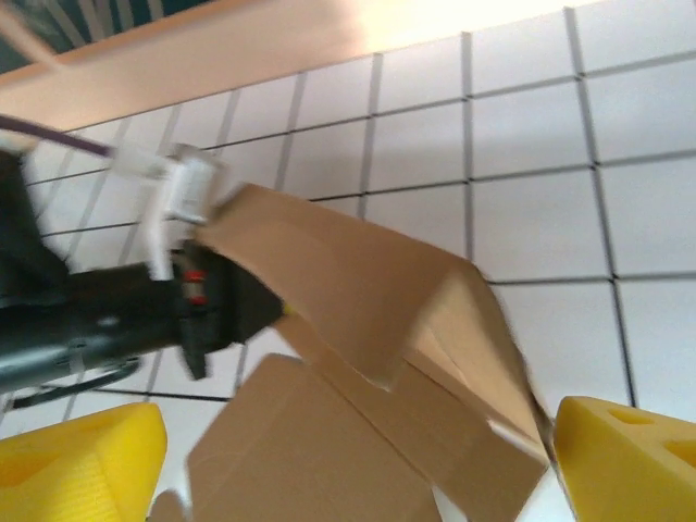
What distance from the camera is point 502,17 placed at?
0.444 metres

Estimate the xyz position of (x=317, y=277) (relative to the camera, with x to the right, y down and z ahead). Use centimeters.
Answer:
(-1.2, 0.5, 16.6)

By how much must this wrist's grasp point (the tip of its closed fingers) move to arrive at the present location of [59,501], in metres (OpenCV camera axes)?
(-0.044, 0.000, -0.031)

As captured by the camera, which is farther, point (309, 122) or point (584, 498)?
point (309, 122)

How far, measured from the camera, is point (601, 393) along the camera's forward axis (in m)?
0.277

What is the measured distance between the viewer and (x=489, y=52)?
0.438 metres

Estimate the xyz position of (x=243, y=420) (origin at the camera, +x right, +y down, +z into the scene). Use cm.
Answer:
(-8.7, 12.8, 35.5)

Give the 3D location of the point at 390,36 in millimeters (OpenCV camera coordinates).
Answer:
(49, -257, 479)

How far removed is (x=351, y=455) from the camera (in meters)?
0.294

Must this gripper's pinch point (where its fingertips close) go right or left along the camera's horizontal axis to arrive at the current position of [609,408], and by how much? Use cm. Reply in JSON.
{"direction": "right", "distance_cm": 4.9}

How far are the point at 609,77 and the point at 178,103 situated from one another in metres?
0.532

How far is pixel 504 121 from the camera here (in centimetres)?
39.6

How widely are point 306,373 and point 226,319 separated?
0.110 metres

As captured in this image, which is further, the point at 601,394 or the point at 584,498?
the point at 601,394

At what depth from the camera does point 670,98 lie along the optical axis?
1.138 feet

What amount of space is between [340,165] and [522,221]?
7.51 inches

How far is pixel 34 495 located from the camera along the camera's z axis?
0.059 m

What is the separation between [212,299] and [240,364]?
15.9cm

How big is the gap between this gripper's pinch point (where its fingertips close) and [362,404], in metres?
0.227

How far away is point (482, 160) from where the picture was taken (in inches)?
15.20

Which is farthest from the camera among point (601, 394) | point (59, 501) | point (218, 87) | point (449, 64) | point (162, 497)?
point (218, 87)

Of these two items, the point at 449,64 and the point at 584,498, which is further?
the point at 449,64

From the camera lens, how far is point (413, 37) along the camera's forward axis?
478mm

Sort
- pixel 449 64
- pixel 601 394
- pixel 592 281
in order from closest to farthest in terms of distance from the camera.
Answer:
pixel 601 394 < pixel 592 281 < pixel 449 64

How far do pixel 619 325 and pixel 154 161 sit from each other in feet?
1.036

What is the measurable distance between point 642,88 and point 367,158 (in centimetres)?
24.5

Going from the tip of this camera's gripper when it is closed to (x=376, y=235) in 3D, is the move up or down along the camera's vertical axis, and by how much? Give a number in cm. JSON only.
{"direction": "up", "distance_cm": 4.6}
